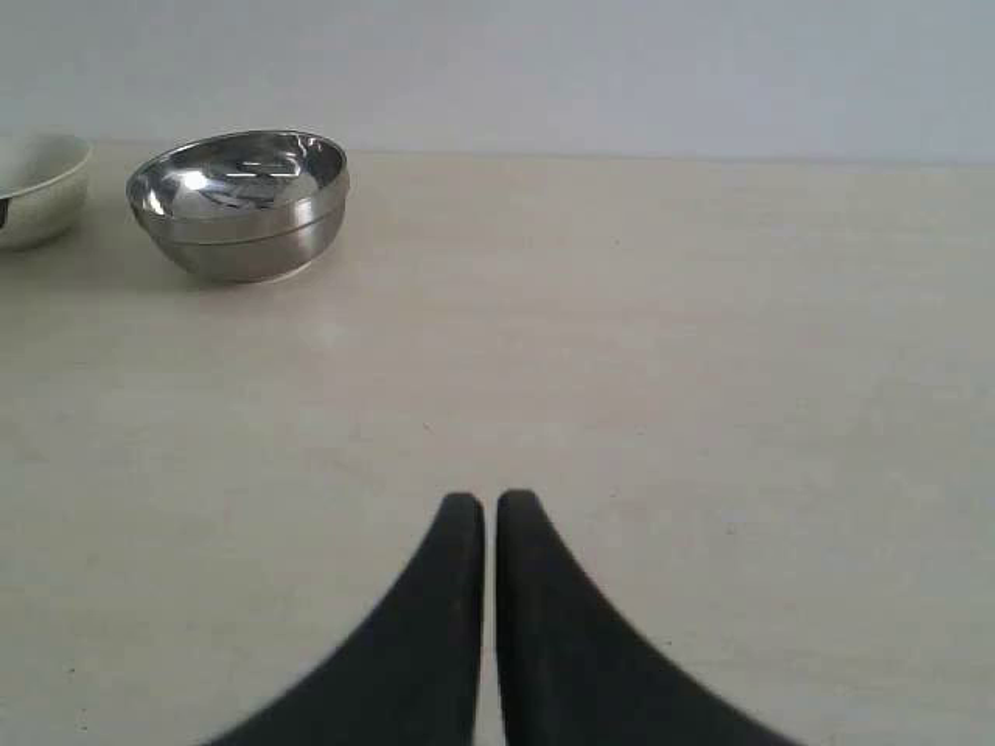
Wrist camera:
Question: Looking at this image, is the white bowl located at column 42, row 167 placed to the right or the left of the smooth steel bowl located at column 233, row 224?
(A) right
(B) left
Answer: B

Question: Is the smooth steel bowl located at column 233, row 224 too wide for the fingers, given they open to 10 cm?
(A) No
(B) Yes
Answer: B

